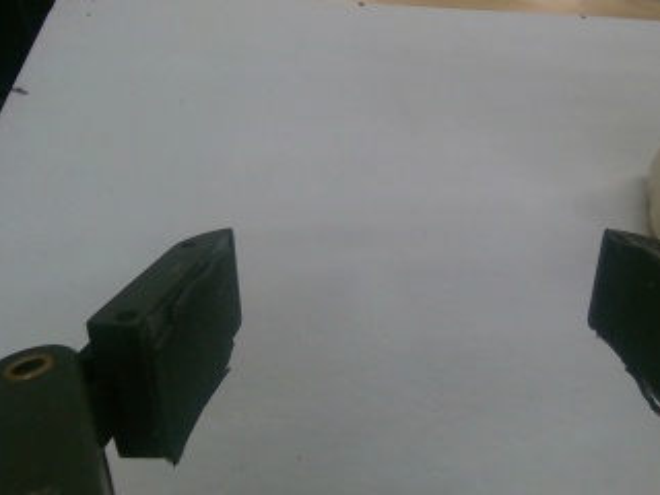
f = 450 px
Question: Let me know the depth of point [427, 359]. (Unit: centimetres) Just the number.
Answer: 16.2

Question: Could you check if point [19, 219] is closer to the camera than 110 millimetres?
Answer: no

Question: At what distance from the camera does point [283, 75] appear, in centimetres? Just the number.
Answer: 27.2

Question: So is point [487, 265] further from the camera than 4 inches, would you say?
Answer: yes

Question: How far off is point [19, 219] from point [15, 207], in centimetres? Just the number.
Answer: 0.8

